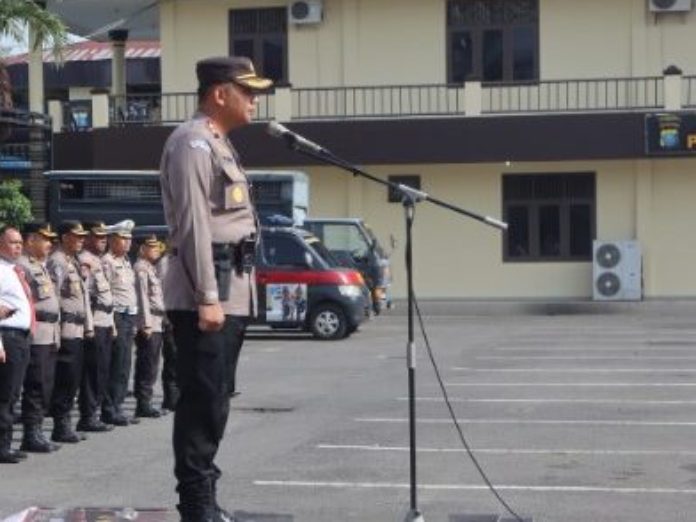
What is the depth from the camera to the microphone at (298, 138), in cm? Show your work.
Edge pixels: (268, 121), (324, 152)
True size across the view ~ 27.8 cm
Apparent size = sqrt((324 - 268)**2 + (152 - 121)**2) = 64 px
Focal length ~ 1870 px
Depth = focal length * true size / apparent size = 1870 * 27.8 / 64 = 812.3 cm
